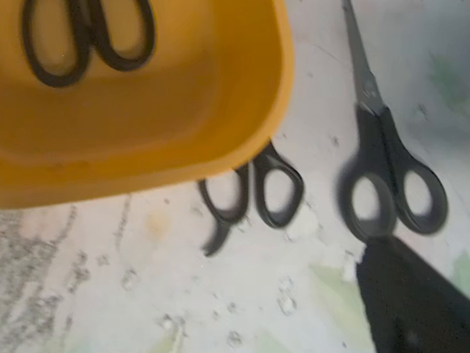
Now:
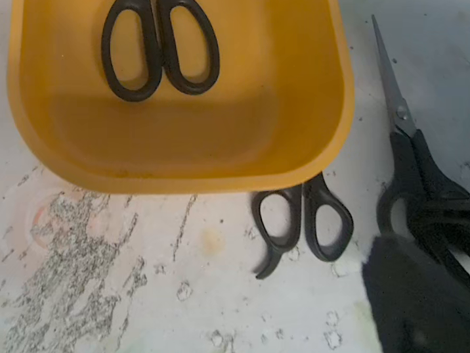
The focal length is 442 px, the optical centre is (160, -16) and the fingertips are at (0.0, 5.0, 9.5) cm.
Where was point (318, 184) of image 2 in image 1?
[266, 150]
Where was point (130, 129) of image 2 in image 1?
[60, 117]
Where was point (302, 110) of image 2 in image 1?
[244, 72]
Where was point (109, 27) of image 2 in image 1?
[29, 7]
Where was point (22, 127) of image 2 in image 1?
out of view
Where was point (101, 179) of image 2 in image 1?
[18, 188]
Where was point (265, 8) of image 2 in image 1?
out of view
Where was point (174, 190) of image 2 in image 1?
[106, 192]
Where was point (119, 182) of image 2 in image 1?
[42, 188]
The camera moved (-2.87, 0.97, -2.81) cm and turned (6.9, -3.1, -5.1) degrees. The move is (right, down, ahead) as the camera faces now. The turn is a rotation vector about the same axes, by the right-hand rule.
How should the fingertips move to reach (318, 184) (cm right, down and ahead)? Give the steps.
In image 1: (266, 150)
Lens distortion: small
Corrected for the turn = (266, 150) rotated by (-6.9, 3.1, 5.1) degrees = (280, 228)
Disparity in y = 228 - 184 = 44 px
Pixels from centre = 228 - (-16) = 244 px
Depth = (focal length * move down - pixels from centre * move ahead) / disparity = (442 * 0.97 - 244 * (-2.81)) / 44 = (428.74 - (-685.64)) / 44 = 1114.38 / 44 = 25.3 cm
Right of the camera ≈ 9.1 cm
Down from the camera ≈ 10.7 cm
Offset = (right, down, depth) - fingertips = (9.1, 10.7, 25.3) - (0.0, 5.0, 9.5) = (9.1, 5.7, 15.8) cm
Between the fingers? no
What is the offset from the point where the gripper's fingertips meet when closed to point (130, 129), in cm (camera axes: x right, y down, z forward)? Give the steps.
In image 1: (60, 117)
Lens distortion: small
Corrected for the turn = (60, 117) rotated by (-6.9, 3.1, 5.1) degrees = (67, 167)
Disparity in x = 67 - 130 = -63 px
Pixels from centre = 67 - 160 = -93 px
Depth = (focal length * move right - pixels from centre * move ahead) / disparity = (442 * (-2.87) - (-93) * (-2.81)) / (-63) = (-1268.54 - 261.33) / (-63) = -1529.87 / (-63) = 24.3 cm
Right of the camera ≈ -1.6 cm
Down from the camera ≈ 7.5 cm
Offset = (right, down, depth) - fingertips = (-1.6, 7.5, 24.3) - (0.0, 5.0, 9.5) = (-1.6, 2.5, 14.8) cm
Between the fingers? no
